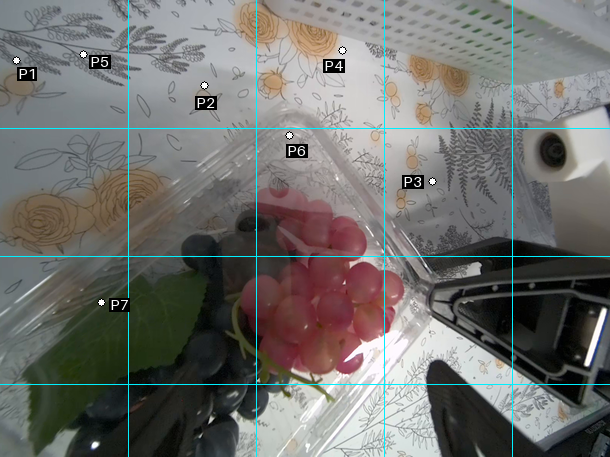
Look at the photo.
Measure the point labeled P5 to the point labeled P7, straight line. It comes to 132 mm.
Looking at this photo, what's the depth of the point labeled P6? It's 189 mm away.
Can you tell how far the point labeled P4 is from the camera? Roughly 203 mm.
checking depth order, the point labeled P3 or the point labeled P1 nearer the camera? The point labeled P1 is in front.
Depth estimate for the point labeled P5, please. Roughly 147 mm.
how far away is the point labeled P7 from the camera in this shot Roughly 150 mm.
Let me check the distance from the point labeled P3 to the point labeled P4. Best guess: 132 mm.
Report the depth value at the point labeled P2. 169 mm.
